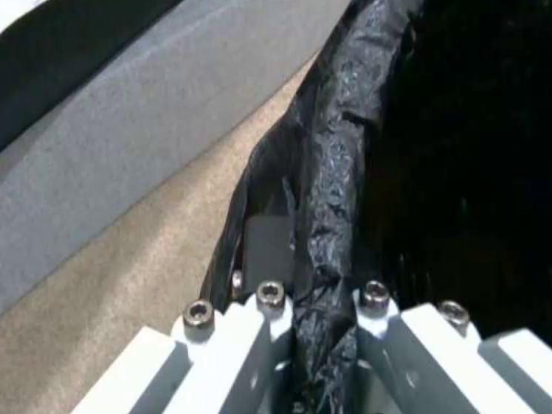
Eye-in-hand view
the depth at the surface at (39,297)? Report lengths in inches. Number only. 17.6
Ranking the surface at (57,94) and the surface at (151,139) by distance from the camera, which comes out farther? surface at (151,139)
Which is farther out, the surface at (130,269) or the surface at (279,53)? surface at (279,53)
Give me the depth of the surface at (15,403). Report lengths in inches. Number only. 15.3
